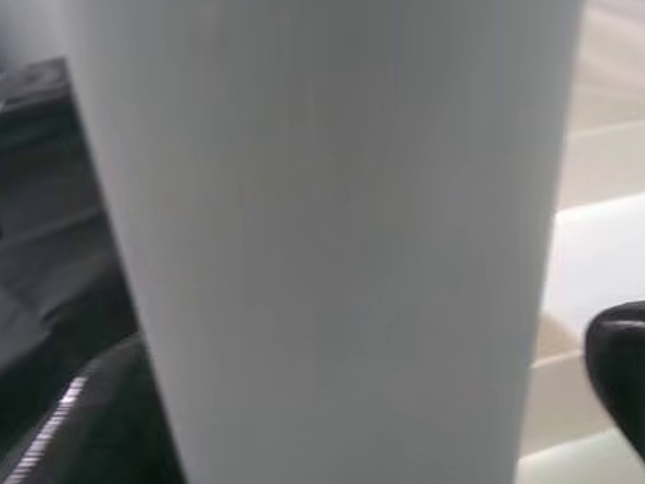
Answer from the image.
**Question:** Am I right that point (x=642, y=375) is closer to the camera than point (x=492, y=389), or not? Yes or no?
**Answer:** no

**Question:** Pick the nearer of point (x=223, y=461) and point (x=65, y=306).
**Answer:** point (x=223, y=461)

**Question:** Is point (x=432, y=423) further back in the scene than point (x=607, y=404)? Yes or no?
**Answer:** no

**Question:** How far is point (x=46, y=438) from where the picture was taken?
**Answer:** 6.3 cm

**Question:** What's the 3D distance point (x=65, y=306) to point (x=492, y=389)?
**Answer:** 29.6 cm

